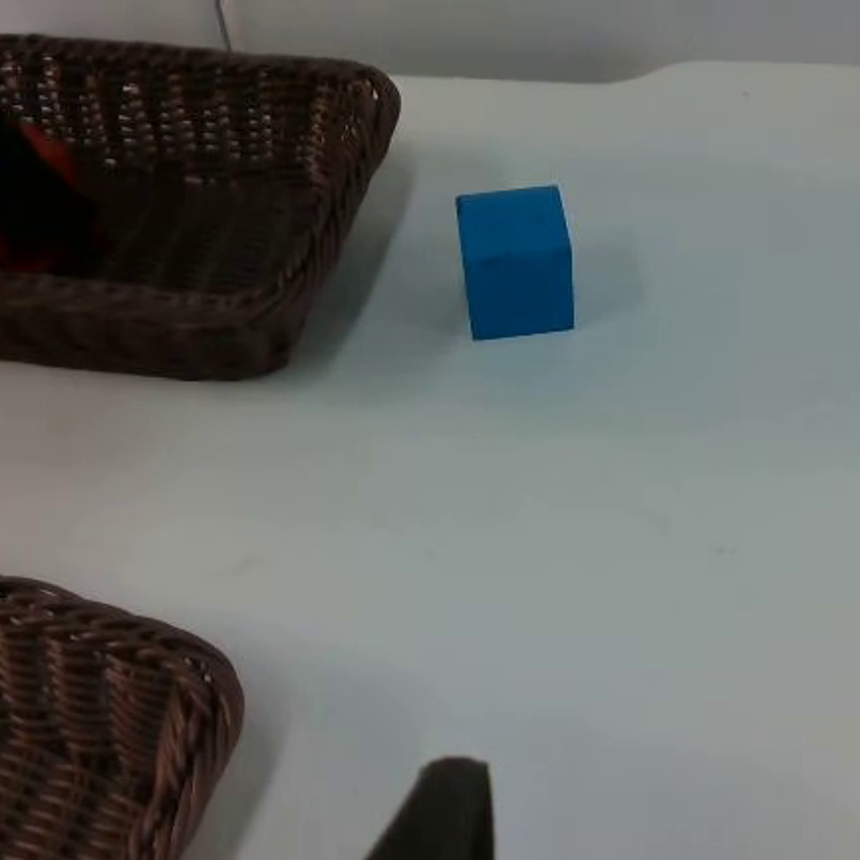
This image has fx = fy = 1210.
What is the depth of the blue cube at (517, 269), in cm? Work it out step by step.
True span ≈ 6.6 cm
Opposite edges: (509, 192), (525, 334)
Span in the image = √((525 - 509)² + (334 - 192)²) = 143 px
Depth = focal length · true span / span in the image = 1210 · 6.6 / 143 = 55.8 cm
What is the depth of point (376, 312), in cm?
59.7
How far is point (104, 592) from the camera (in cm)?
49.1
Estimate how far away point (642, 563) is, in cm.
48.9
